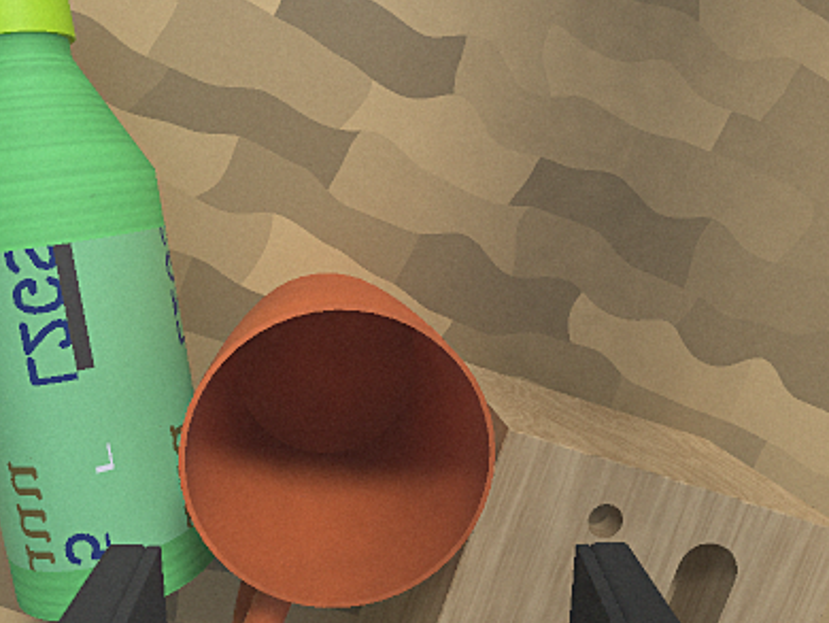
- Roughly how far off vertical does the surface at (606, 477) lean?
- 90 deg
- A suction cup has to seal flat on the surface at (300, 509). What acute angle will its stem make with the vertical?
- 87 deg
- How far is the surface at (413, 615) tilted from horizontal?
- 90 deg
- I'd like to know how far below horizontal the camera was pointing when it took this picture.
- 77 deg
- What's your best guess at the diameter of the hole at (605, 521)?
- 10 mm
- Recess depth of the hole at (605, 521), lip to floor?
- 8 mm
